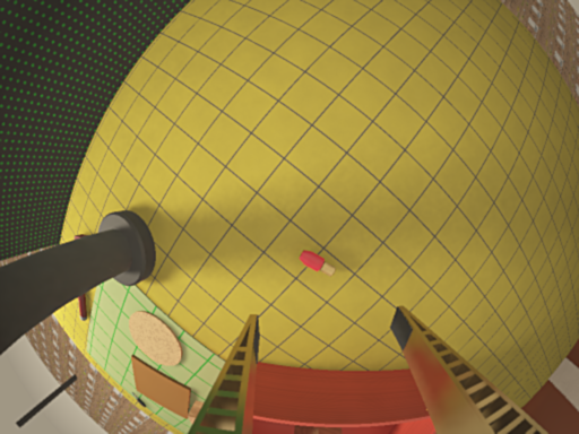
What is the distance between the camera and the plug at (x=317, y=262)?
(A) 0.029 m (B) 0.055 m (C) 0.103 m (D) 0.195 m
(D) 0.195 m

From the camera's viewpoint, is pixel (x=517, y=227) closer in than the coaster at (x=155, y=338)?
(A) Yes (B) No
(A) Yes

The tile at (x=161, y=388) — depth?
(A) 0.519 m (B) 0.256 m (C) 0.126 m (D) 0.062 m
(B) 0.256 m

